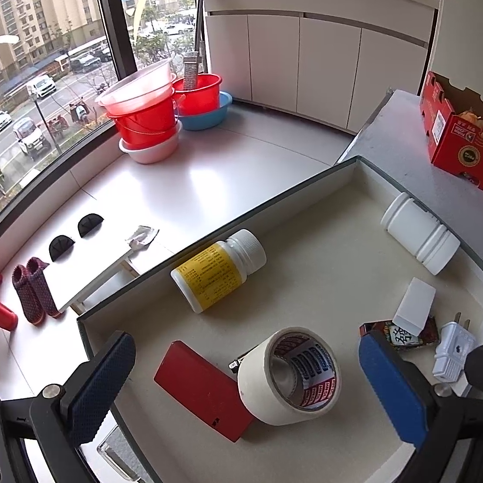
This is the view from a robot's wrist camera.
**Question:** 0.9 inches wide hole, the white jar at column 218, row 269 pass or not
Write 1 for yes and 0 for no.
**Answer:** 0

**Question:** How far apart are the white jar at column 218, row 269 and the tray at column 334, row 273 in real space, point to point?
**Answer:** 3.7 inches

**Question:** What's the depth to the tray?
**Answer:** 8.0 inches

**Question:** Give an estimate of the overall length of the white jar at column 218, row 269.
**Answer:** 2.4 inches

